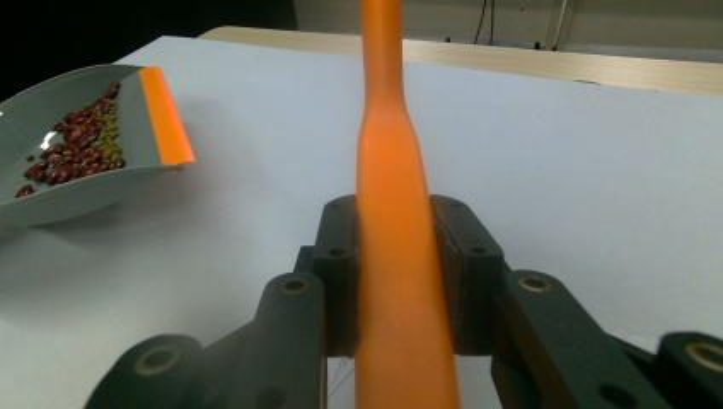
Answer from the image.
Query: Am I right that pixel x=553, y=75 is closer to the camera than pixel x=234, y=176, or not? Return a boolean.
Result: False
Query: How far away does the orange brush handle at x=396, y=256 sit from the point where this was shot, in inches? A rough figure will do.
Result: 4 inches
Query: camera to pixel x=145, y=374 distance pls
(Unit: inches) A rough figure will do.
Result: 2 inches
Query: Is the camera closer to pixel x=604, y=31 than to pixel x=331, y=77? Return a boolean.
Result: False
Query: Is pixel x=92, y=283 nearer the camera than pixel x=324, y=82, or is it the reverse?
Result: Pixel x=92, y=283
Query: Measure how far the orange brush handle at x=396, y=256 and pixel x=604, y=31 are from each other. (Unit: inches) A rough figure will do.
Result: 57 inches
